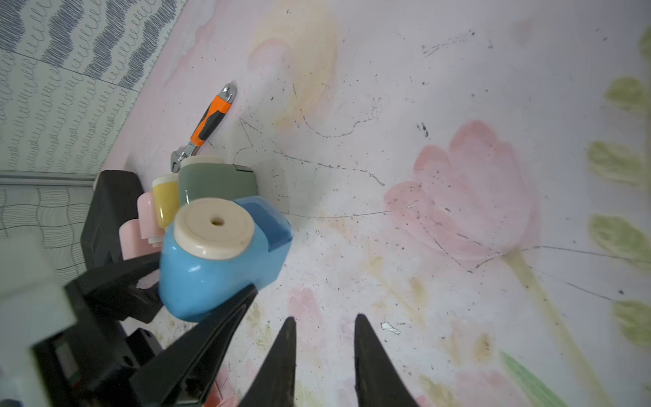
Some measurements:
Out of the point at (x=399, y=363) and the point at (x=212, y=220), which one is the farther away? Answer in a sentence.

Given the point at (x=399, y=363) and the point at (x=212, y=220), the farther one from the lens is the point at (x=399, y=363).

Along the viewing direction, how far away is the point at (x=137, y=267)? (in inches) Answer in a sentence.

The estimated depth of the point at (x=137, y=267) from the camera is 6.4 inches.

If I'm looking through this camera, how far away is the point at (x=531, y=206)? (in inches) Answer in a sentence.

In camera coordinates, the point at (x=531, y=206) has a depth of 6.5 inches.

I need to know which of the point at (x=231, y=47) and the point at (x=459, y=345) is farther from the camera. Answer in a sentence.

Between the point at (x=459, y=345) and the point at (x=231, y=47), the one that lies farther from the camera is the point at (x=231, y=47).

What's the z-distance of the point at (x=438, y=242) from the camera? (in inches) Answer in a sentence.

Looking through the camera, the point at (x=438, y=242) is about 7.8 inches away.

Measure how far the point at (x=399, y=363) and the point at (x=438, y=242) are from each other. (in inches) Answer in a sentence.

The segment joining the point at (x=399, y=363) and the point at (x=438, y=242) has a length of 4.5 inches.

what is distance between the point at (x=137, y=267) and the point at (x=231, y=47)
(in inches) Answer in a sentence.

Going straight from the point at (x=137, y=267) to the point at (x=231, y=47) covers 12.6 inches.

